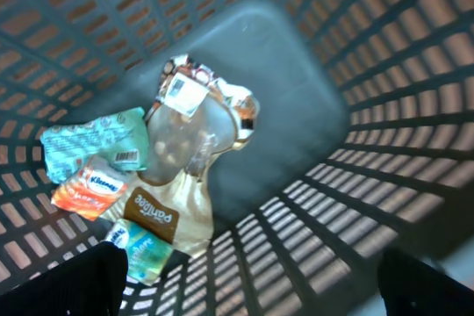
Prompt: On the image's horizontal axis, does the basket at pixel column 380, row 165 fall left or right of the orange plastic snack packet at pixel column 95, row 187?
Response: right

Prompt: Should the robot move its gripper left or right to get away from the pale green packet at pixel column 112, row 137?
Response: right

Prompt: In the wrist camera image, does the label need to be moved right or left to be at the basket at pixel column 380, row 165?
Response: right

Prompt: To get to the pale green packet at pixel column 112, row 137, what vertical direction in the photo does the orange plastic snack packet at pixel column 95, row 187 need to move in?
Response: up

